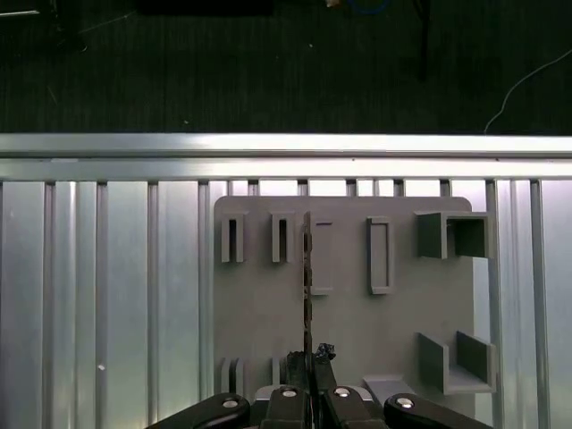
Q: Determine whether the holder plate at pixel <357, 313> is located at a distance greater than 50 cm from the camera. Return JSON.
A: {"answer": false}
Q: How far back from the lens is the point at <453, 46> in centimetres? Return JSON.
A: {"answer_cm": 116.5}
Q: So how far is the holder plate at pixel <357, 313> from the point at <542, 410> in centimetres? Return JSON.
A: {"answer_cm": 18.0}
